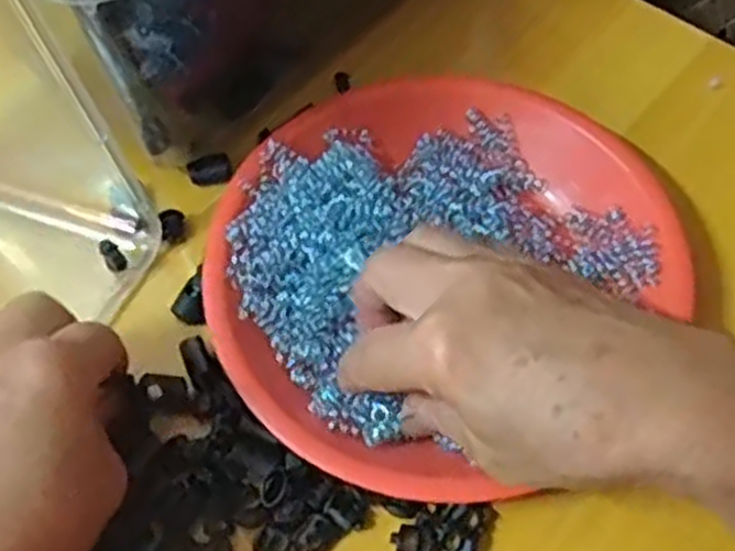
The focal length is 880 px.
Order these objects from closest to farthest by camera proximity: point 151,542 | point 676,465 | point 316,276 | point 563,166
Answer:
point 676,465 < point 151,542 < point 316,276 < point 563,166

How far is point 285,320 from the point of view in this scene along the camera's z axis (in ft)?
1.167

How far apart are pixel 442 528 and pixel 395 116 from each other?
7.45 inches

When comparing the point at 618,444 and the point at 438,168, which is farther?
the point at 438,168

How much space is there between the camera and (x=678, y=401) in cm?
25.4

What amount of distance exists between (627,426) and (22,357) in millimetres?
184

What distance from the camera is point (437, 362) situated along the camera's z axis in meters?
0.268

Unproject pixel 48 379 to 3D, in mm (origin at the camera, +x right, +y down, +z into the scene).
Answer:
(-99, 33, 274)

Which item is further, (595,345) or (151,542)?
(151,542)

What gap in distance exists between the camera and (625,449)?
253mm

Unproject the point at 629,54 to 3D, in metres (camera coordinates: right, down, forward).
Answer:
(0.143, -0.121, 0.476)

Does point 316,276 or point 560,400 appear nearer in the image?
point 560,400

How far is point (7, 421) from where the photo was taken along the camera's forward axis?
0.266 meters

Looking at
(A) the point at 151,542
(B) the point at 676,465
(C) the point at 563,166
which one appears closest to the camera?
(B) the point at 676,465

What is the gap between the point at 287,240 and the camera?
368mm

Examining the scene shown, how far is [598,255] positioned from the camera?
1.236ft

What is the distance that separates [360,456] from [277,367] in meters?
0.050

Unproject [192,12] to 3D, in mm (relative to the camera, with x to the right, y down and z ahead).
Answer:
(-70, -105, 343)

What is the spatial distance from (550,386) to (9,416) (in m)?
0.163

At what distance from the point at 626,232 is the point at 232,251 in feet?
0.547

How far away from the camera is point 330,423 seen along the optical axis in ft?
1.094

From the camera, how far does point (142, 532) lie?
1.079 ft

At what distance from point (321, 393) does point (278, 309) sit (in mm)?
40
